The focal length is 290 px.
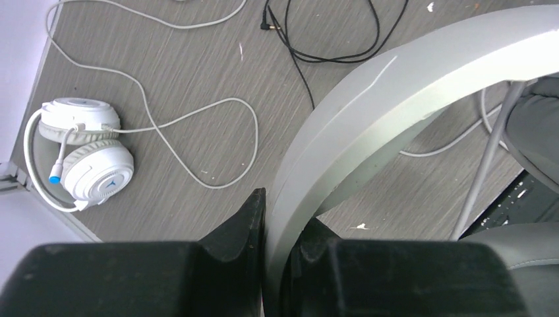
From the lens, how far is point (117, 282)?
3.0 centimetres

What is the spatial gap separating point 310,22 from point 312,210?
1.144 ft

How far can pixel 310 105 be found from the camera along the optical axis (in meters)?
0.382

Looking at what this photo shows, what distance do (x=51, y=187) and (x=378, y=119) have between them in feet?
2.206

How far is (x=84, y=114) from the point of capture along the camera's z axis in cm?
40.0

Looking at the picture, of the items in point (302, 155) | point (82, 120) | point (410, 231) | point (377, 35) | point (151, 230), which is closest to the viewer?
point (302, 155)

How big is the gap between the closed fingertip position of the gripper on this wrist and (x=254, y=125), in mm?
270

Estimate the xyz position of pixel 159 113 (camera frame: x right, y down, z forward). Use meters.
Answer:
(-0.192, -0.075, 0.453)

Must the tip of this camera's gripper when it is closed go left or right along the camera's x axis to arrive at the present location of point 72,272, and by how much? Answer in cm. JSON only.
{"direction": "left", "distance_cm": 2.0}

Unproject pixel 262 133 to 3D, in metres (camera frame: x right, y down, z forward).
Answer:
(-0.025, -0.039, 0.408)

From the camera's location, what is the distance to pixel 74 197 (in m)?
0.413

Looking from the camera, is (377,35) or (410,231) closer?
(377,35)

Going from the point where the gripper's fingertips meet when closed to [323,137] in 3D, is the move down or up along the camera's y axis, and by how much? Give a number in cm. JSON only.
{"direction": "up", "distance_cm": 2.4}

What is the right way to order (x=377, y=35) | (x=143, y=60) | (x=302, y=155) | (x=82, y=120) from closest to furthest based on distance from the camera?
(x=302, y=155), (x=377, y=35), (x=82, y=120), (x=143, y=60)

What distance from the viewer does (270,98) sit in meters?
0.397

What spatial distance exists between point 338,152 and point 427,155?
323 mm

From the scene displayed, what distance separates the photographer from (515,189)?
328 millimetres

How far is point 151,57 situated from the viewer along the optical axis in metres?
0.443

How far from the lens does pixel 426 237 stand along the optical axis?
14.32 inches

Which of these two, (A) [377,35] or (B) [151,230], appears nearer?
(A) [377,35]

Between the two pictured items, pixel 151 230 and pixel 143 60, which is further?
pixel 151 230

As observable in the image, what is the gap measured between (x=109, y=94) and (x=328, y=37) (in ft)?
1.217

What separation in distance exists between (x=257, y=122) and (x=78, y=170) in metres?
0.258

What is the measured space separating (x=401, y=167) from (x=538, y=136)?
0.809 ft

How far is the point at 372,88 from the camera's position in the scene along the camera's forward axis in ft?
0.253

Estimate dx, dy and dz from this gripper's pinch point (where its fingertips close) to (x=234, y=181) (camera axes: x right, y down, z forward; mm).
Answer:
(-64, 14, 272)

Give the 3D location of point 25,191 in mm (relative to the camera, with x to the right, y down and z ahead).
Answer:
(-545, 67, 604)
